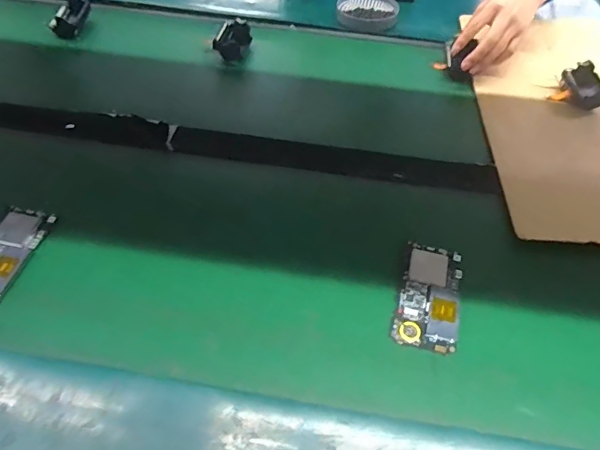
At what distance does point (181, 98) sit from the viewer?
773mm

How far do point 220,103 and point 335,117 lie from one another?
8.07 inches

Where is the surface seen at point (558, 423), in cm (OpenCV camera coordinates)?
(23.1, 17.7, 38.1)

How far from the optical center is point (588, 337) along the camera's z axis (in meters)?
0.432

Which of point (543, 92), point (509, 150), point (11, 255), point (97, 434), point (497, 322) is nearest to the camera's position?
point (97, 434)

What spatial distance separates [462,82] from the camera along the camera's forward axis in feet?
2.313

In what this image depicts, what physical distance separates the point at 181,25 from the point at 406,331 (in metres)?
0.719

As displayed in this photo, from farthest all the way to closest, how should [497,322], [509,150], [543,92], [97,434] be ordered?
[543,92]
[509,150]
[497,322]
[97,434]

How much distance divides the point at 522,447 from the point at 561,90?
546mm

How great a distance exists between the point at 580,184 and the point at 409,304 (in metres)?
0.296

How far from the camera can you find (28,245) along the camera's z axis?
51.0 cm

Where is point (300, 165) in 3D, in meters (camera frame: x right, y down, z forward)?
(0.001, -0.086, 0.631)

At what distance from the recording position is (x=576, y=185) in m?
0.552

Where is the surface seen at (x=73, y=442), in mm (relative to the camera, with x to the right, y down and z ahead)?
(-196, 189, 385)

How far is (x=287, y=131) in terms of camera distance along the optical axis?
2.613 ft

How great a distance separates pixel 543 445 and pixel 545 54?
0.638m

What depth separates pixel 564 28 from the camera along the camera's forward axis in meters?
0.774

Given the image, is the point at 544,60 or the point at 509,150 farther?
the point at 544,60

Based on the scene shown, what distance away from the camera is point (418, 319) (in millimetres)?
450

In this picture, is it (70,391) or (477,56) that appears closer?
(70,391)

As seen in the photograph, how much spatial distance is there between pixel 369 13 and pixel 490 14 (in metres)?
0.219

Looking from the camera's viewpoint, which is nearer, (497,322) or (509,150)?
(497,322)

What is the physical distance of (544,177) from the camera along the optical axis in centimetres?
56.9
